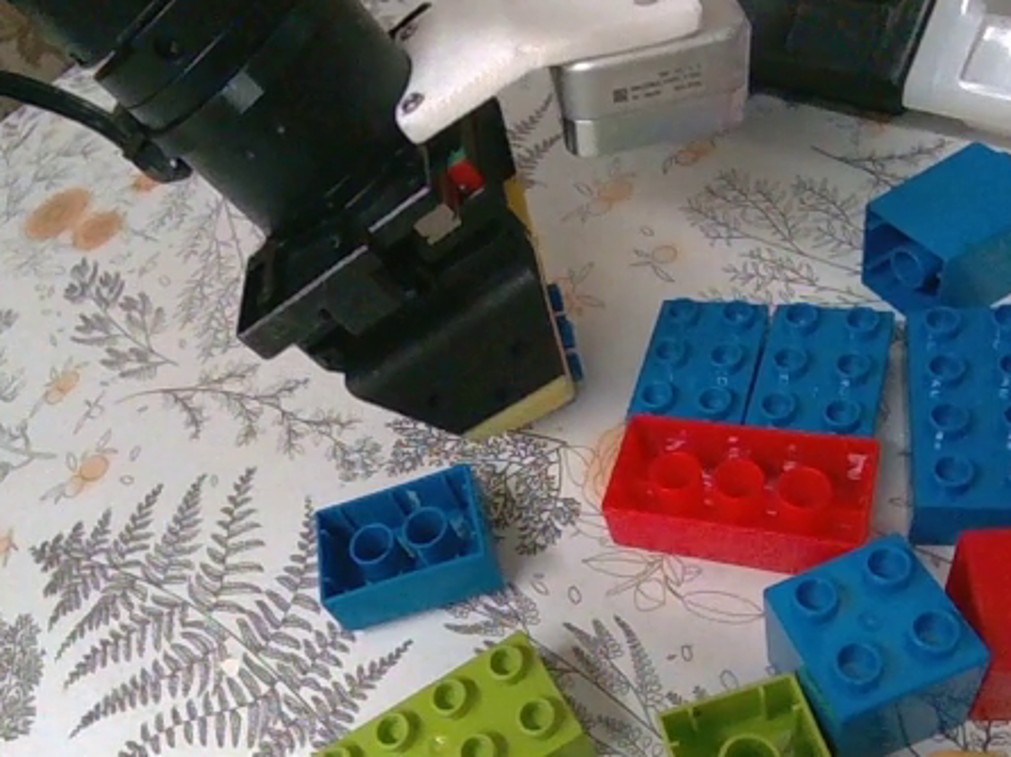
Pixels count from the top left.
- object width the blue lego @ (x=891, y=664) (m): 0.034
- object width the long red lego @ (x=734, y=494) (m): 0.036
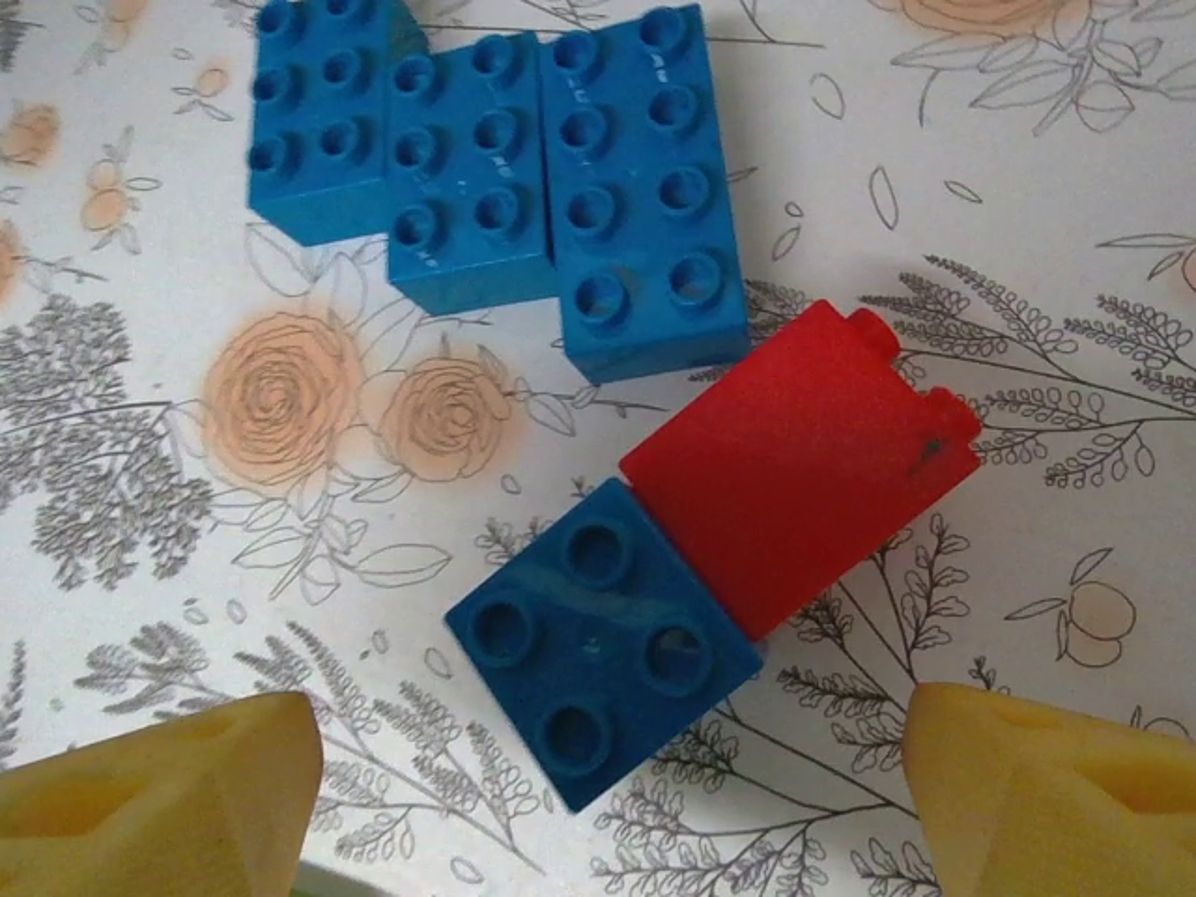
- object width the blue brick @ (x=595, y=636) (m): 0.030
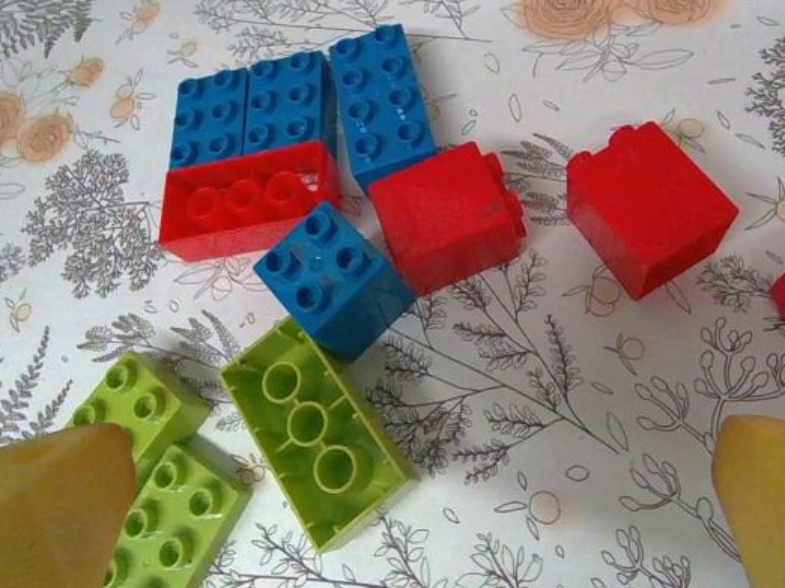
- object width the lime green studded plastic brick @ (x=333, y=459) (m): 0.033
